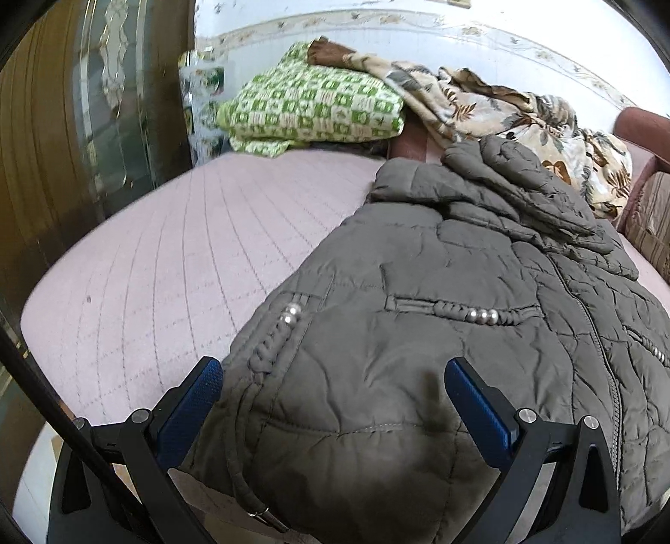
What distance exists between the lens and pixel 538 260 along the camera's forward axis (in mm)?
233

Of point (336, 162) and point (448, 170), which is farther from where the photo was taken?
point (336, 162)

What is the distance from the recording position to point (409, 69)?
61.8cm

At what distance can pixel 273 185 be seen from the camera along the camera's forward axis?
1.528 feet

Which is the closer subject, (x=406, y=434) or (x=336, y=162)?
(x=406, y=434)

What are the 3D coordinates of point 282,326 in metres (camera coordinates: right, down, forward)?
(-0.029, 0.030, 0.141)

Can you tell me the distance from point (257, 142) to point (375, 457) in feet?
2.51

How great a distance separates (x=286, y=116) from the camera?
1.933 feet

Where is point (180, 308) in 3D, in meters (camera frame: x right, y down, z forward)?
(-0.130, 0.029, 0.194)

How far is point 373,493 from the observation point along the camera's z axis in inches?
3.04

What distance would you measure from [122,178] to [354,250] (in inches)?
37.55

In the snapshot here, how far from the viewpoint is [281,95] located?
0.58 metres

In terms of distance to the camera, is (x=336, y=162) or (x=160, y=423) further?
(x=336, y=162)

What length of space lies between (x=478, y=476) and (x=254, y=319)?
0.15m

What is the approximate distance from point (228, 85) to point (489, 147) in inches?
38.41

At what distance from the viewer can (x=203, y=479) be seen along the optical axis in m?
0.08

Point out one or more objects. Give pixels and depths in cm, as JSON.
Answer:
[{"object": "bed", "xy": [164, 262], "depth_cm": 24.9}]

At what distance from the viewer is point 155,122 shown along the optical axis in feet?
2.38
